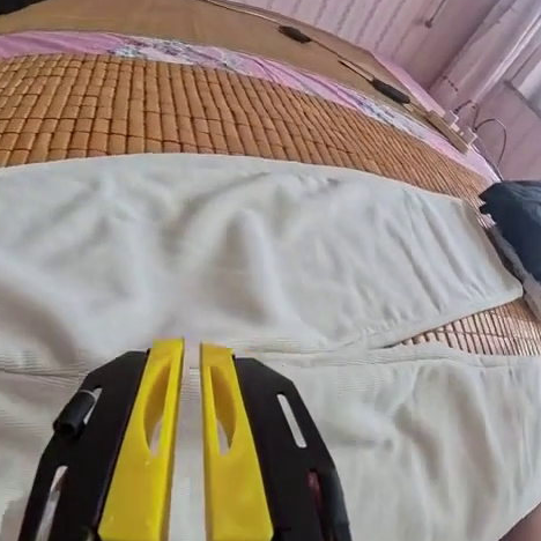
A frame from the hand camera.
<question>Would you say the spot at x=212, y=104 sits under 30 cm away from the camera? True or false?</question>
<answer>False.</answer>
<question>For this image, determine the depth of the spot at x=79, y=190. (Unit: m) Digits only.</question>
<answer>0.299</answer>
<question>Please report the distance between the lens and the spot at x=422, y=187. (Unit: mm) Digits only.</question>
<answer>712</answer>
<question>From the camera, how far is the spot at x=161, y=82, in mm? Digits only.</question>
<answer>548</answer>
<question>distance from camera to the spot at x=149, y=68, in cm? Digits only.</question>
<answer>57.2</answer>
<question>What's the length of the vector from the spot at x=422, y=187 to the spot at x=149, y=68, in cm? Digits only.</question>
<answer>62.0</answer>
